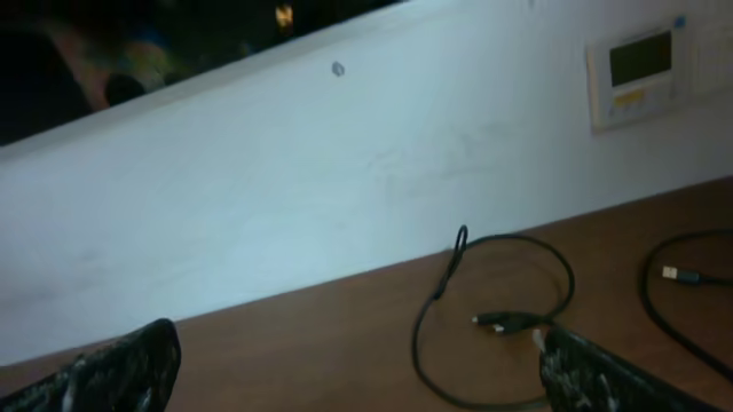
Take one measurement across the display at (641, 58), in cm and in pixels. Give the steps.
Real size ≈ 5.2 cm
Edge pixels: (636, 41), (647, 76)
Size in the image = √((647 - 636)² + (76 - 41)²) = 37 px
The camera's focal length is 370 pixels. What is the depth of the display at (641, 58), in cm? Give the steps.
Distance from the camera = focal length · real size / size in the image = 370 · 5.2 / 37 = 52.0 cm
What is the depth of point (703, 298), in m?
0.40
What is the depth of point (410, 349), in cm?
46.0
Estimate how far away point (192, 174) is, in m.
0.60
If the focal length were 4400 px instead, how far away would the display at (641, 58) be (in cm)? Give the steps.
Distance from the camera = focal length · real size / size in the image = 4400 · 5.2 / 37 = 618.4 cm
